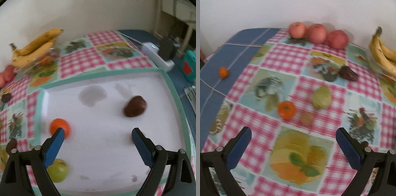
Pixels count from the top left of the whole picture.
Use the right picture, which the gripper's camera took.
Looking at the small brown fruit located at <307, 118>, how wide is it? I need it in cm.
2.7

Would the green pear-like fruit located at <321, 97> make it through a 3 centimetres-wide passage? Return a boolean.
false

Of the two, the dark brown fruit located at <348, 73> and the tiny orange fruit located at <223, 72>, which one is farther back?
tiny orange fruit

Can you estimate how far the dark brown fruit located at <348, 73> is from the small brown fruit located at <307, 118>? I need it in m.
0.148

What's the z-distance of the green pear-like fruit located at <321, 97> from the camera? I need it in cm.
18.9

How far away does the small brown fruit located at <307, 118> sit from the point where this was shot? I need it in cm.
18.4

